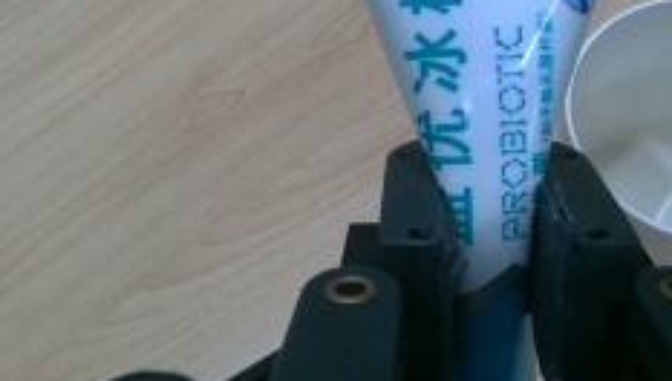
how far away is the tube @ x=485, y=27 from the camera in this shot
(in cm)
7.5 cm

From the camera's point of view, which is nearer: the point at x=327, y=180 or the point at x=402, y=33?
the point at x=402, y=33

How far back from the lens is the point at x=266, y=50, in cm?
31.3 cm

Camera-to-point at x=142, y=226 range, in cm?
29.3 cm

